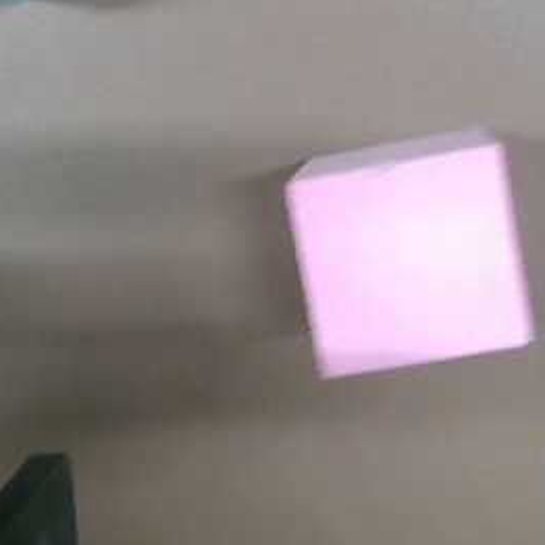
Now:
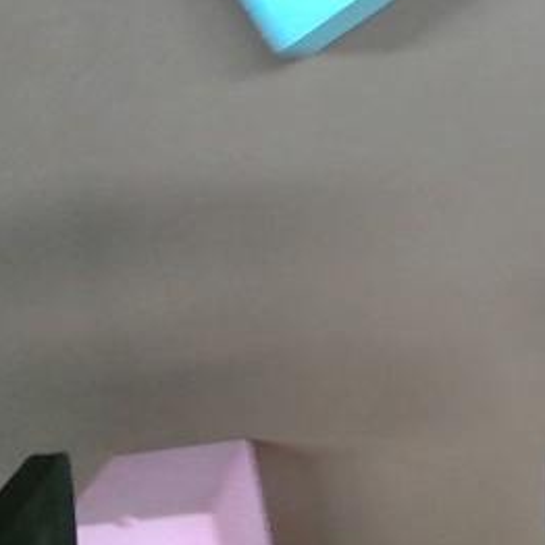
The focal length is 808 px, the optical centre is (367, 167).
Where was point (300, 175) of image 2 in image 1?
[2, 128]
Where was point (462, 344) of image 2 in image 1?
[152, 337]
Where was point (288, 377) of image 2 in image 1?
out of view
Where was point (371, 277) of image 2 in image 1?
[64, 250]
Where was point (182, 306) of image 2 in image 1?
out of view
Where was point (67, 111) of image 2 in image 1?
out of view
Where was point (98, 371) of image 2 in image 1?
out of view
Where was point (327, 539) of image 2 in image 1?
out of view
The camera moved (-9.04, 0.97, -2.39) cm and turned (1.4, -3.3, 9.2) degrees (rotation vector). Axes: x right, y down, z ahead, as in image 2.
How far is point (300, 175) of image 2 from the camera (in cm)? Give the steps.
Match in image 1: (2, 128)
Lens distortion: small
With the camera's turn undone = (2, 128) rotated by (-1.4, 3.3, -9.2) degrees = (57, 202)
Shift in x = 57 - 300 = -243 px
Pixels from centre = 57 - 367 = -310 px
Depth = (focal length * move right - pixels from centre * move ahead) / shift = (808 * (-9.04) - (-310) * (-2.39)) / (-243) = (-7304.32 - 740.9) / (-243) = -8045.22 / (-243) = 33.1 cm
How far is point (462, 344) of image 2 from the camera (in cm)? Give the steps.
Match in image 1: (152, 337)
Lens distortion: small
With the camera's turn undone = (152, 337) rotated by (-1.4, 3.3, -9.2) degrees = (231, 384)
Shift in x = 231 - 462 = -231 px
Pixels from centre = 231 - 367 = -136 px
Depth = (focal length * move right - pixels from centre * move ahead) / shift = (808 * (-9.04) - (-136) * (-2.39)) / (-231) = (-7304.32 - 325.04) / (-231) = -7629.36 / (-231) = 33.0 cm
